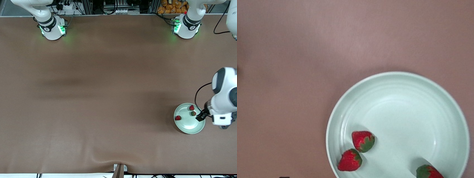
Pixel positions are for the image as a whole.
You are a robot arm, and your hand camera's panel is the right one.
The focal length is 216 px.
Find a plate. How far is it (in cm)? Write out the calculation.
Position in the image: (410, 113)
Edges: (333, 170), (462, 111)
Apparent size = sqrt((462 - 333)^2 + (170 - 111)^2) = 142 px
Physical size: about 19.9 cm
Distance = focal length * physical size / apparent size = 216 * 19.9 / 142 = 30.3 cm
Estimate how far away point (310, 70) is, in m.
0.333
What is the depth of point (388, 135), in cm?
32.2
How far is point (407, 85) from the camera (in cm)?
30.2
